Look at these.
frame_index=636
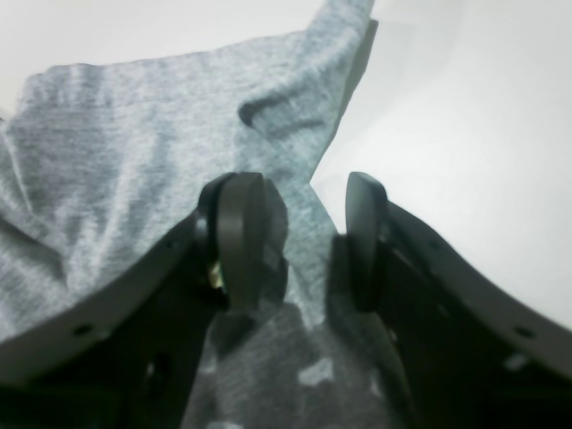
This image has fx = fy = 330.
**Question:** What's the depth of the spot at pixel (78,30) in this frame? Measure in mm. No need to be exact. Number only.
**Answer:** 170

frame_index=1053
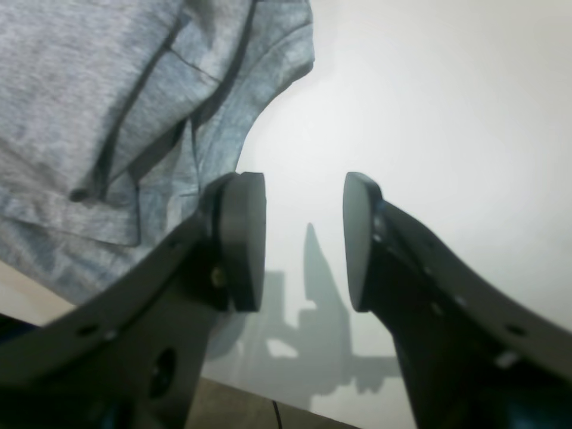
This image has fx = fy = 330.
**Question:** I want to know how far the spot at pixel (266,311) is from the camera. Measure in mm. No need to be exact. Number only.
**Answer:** 220

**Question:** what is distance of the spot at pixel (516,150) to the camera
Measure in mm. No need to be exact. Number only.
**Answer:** 194

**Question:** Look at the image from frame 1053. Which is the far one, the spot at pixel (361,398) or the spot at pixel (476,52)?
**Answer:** spot at pixel (361,398)

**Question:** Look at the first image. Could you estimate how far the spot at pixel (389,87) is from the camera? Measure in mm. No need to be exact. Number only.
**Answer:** 127

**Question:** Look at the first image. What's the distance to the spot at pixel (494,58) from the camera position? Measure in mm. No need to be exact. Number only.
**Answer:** 115

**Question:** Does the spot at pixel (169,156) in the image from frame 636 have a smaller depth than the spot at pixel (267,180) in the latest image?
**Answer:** Yes.

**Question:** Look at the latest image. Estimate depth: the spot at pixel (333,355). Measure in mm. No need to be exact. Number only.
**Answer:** 219

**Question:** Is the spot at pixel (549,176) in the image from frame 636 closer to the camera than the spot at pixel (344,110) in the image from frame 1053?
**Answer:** Yes.

